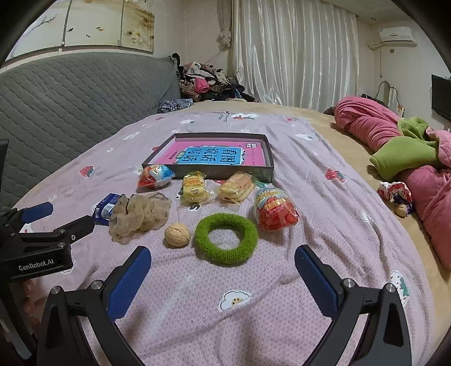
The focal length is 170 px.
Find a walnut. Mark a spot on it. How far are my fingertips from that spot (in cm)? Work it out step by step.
Where the fingertips would meet: at (225, 244), depth ≈ 12.9 cm
Walnut: at (177, 235), depth ≈ 20.8 cm
Forward = object depth - fingertip depth = 20.8 - 12.9 = 7.9 cm
Right of the fingertips ≈ -5.9 cm
Down from the fingertips ≈ 1.1 cm
Total distance = sqrt(forward^2 + right^2 + down^2) = sqrt(7.9^2 + (-5.9)^2 + 1.1^2) = 9.9 cm
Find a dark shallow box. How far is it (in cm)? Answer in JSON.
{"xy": [225, 172], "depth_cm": 36.4}
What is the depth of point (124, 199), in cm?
24.1
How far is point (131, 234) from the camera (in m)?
0.231
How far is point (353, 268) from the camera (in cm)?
16.8
